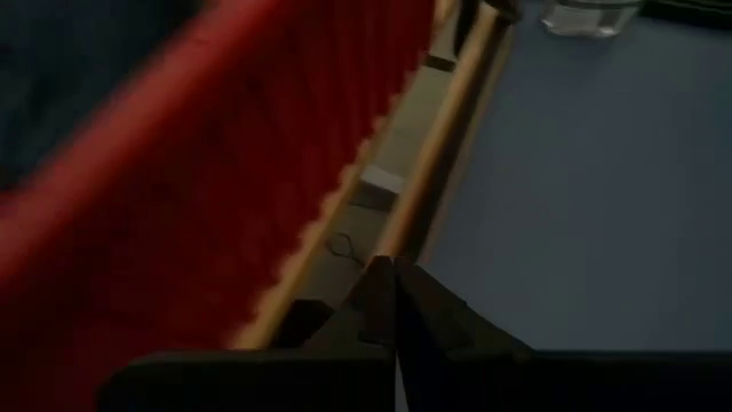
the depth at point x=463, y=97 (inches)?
16.2 in
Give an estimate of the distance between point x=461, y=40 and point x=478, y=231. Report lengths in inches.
9.7 in
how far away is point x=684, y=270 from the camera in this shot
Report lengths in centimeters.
31.8 cm
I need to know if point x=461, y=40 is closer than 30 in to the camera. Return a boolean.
True
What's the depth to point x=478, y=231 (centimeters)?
34.9 cm
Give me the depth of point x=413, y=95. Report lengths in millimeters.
408 mm
